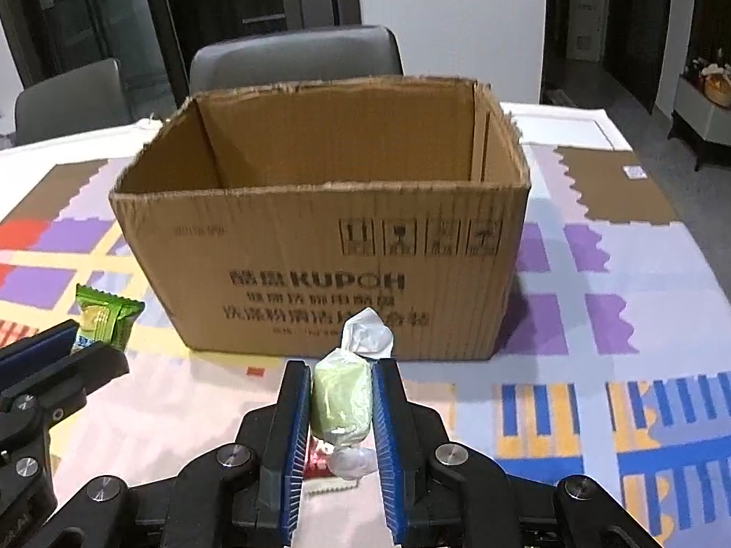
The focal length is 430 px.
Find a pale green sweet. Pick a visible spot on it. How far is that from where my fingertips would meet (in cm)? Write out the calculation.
Where the fingertips would meet: at (343, 376), depth ≈ 12.9 cm
Pale green sweet: at (339, 405), depth ≈ 11.6 cm
Forward = object depth − fingertip depth = 11.6 − 12.9 = -1.3 cm
Right of the fingertips ≈ -0.1 cm
Down from the fingertips ≈ 0.5 cm
Total distance = √(forward² + right² + down²) = √((-1.3)² + (-0.1)² + 0.5²) = 1.4 cm
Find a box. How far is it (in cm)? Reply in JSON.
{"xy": [284, 208], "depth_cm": 21.3}
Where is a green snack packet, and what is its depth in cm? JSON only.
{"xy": [109, 316], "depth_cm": 15.5}
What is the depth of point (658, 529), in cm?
17.4
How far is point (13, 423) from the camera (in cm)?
9.5
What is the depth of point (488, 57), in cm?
125.0
